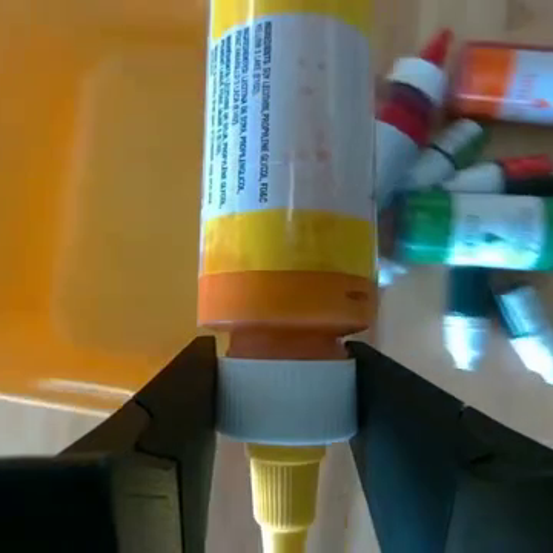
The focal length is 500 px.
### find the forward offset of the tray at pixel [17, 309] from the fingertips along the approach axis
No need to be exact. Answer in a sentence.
The tray at pixel [17, 309] is 6 inches ahead.

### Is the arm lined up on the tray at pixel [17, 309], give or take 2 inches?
no

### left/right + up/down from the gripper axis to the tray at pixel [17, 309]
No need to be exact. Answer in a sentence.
Move 5 inches left and 2 inches down.

